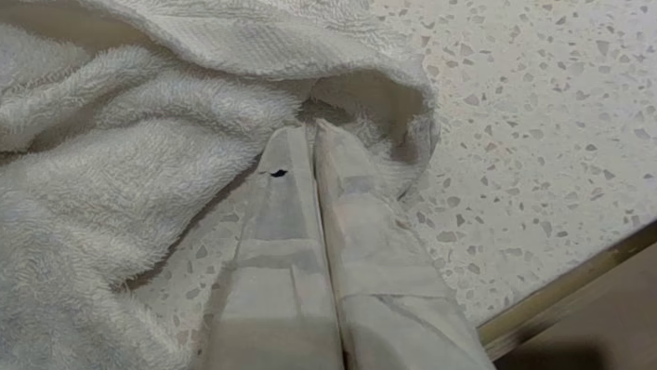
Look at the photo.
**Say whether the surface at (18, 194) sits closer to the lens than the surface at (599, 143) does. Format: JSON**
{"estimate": true}

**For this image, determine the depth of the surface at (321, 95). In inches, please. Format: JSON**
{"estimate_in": 7.6}

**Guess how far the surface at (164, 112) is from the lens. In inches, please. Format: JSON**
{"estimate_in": 7.2}

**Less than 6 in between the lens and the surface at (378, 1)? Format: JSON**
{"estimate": false}

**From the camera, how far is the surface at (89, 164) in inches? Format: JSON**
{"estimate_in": 6.9}

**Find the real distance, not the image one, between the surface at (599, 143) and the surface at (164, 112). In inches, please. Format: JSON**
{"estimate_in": 5.8}

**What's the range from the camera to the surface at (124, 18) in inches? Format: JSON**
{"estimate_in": 6.7}

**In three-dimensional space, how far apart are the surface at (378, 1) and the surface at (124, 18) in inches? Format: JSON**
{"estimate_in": 4.0}

